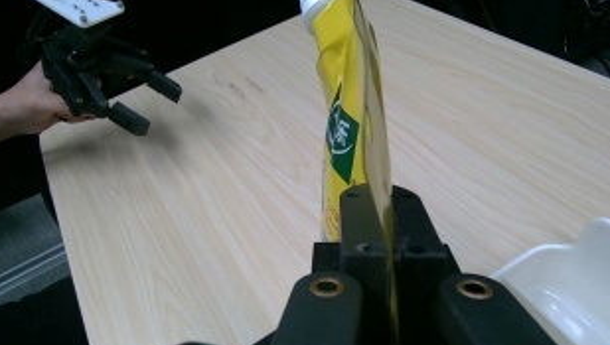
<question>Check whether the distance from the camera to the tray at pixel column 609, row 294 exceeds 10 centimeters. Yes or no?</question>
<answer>yes</answer>
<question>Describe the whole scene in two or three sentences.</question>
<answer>A black gripper in the foreground is holding a yellow package with a green label over a light wood-grain table. On the left, a person's hand is next to another black gripper-like device with a white piece on top. Part of a white container shows at the lower right, and the area beyond the table is dark.</answer>
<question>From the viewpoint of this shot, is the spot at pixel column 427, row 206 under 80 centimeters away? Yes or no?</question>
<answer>yes</answer>
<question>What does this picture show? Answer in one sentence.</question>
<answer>It shows a close view of a black gripper holding a yellow package above a pale wooden table, with a hand and another black device off to one side.</answer>
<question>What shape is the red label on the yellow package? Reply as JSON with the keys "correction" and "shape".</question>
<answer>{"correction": "The label is green, not red.", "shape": "roughly a diamond"}</answer>
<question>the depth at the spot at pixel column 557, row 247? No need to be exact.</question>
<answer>29 centimeters</answer>
